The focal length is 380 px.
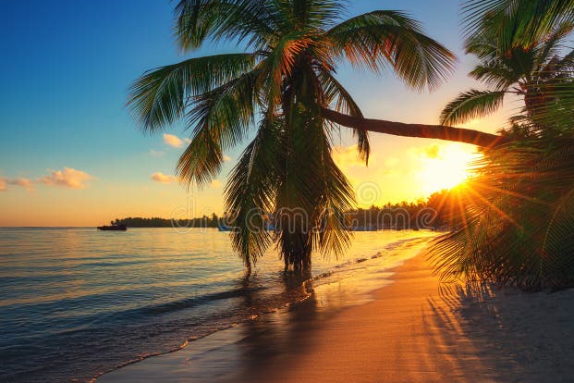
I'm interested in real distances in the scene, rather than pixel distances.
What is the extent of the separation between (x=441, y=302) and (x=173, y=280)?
8.79 m

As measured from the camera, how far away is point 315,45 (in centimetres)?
892

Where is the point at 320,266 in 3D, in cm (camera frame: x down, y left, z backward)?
(293, -132, -1441)

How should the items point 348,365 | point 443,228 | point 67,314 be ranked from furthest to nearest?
point 67,314 → point 443,228 → point 348,365

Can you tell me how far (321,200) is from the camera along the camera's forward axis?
354 inches

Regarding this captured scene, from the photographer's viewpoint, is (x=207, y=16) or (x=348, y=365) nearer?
(x=348, y=365)

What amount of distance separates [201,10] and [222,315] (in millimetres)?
7041

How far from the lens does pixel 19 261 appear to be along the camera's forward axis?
19.5 meters

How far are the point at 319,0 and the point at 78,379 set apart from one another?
8887mm

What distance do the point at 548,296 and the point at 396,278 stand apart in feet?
15.6

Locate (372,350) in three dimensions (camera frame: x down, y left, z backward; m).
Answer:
(1.50, -0.82, -3.44)

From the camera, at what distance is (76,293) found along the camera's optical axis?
9.63 metres

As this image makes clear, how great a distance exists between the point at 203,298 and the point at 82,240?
164 feet

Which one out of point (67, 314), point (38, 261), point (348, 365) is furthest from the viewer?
point (38, 261)

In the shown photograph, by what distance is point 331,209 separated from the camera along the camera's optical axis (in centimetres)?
899

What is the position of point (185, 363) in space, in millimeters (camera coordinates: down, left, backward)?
(1706, 1001, -3734)

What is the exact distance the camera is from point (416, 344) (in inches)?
136

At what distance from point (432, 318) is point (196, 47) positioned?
915 cm

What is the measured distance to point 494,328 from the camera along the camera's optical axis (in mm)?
3641

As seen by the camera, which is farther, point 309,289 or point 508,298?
point 309,289

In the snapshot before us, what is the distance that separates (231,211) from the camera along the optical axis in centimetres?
914

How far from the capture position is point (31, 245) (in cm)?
3526

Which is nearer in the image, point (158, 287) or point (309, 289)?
point (309, 289)
